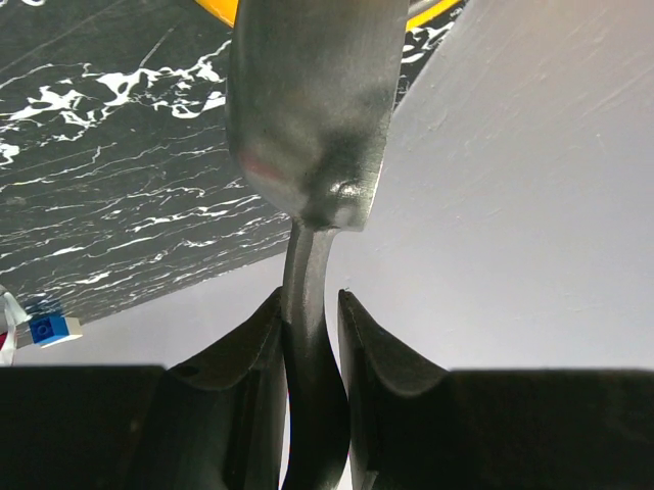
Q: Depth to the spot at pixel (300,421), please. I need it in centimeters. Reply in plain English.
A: The spot at pixel (300,421) is at a depth of 9.4 cm.
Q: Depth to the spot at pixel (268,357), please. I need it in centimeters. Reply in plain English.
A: The spot at pixel (268,357) is at a depth of 8.3 cm.
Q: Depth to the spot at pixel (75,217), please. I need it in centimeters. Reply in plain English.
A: The spot at pixel (75,217) is at a depth of 34.6 cm.
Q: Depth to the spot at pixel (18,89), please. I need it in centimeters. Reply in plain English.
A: The spot at pixel (18,89) is at a depth of 20.0 cm.
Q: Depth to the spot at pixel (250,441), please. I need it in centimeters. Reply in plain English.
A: The spot at pixel (250,441) is at a depth of 5.7 cm.
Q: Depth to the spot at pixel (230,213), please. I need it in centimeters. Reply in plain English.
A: The spot at pixel (230,213) is at a depth of 49.8 cm.
